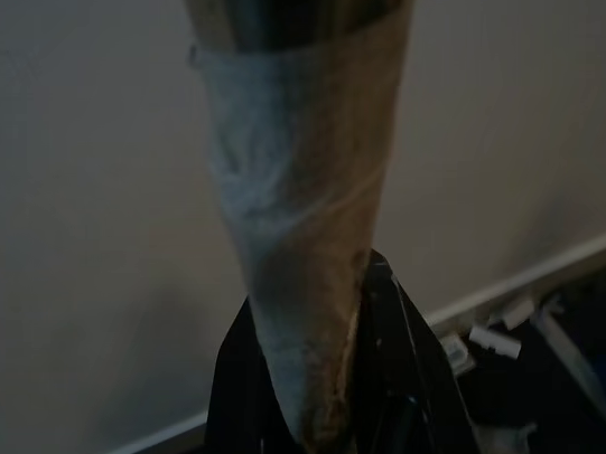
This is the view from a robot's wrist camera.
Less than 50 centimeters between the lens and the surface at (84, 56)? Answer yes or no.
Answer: yes
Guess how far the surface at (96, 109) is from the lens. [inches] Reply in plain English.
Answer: The distance between the lens and the surface at (96, 109) is 11.5 inches.
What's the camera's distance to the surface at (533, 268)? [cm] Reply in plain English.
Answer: The surface at (533, 268) is at a depth of 67.0 centimeters.
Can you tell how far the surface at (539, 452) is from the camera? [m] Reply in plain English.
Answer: The camera is separated from the surface at (539, 452) by 0.595 meters.
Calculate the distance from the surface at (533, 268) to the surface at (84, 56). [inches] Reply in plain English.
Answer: Taking depth into account, the surface at (533, 268) and the surface at (84, 56) are 25.0 inches apart.
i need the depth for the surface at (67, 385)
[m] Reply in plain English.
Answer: In this image, the depth of the surface at (67, 385) is roughly 0.472 meters.
